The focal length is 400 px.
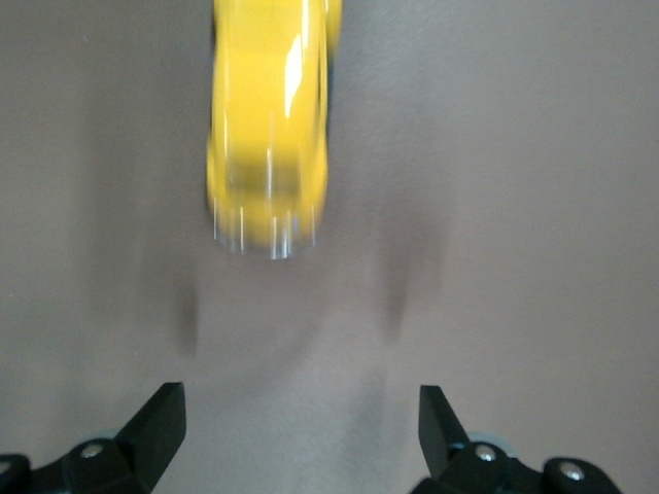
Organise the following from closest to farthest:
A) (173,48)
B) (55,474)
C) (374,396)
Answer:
(55,474) → (173,48) → (374,396)

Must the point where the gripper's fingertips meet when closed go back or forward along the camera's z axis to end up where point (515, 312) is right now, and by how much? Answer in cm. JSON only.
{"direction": "forward", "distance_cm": 1.9}

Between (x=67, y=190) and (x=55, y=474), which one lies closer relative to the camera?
(x=55, y=474)

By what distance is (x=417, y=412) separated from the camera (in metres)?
0.184

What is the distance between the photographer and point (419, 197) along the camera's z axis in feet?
0.565

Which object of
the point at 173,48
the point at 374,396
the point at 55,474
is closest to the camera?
the point at 55,474

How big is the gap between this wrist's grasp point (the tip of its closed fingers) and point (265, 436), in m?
0.034

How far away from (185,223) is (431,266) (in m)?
0.107

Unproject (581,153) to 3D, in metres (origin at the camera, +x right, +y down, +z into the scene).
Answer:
(0.112, -0.042, 0.177)

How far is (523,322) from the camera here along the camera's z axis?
0.184 metres

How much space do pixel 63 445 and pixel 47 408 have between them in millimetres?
18

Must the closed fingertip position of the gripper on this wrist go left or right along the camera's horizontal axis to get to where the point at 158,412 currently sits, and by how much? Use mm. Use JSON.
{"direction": "left", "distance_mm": 45}

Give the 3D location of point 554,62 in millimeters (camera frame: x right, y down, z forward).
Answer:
(96, -81, 171)

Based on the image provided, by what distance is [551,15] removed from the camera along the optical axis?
168 mm

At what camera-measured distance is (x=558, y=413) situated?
0.191m

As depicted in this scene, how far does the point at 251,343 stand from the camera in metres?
0.172

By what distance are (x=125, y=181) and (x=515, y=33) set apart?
174 millimetres

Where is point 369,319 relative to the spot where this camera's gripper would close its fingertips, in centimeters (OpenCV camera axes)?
(2.7, -2.8, 1.2)

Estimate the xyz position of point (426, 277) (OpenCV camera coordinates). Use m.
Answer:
(0.042, 0.013, 0.177)

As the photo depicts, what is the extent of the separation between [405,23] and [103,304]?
170 millimetres

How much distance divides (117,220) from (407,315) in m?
0.128

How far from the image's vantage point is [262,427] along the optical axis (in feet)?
0.581

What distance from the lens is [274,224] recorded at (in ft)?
0.495

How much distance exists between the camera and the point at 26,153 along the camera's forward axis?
15.4 centimetres

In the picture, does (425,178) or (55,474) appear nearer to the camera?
(55,474)

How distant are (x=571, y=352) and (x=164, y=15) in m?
0.230
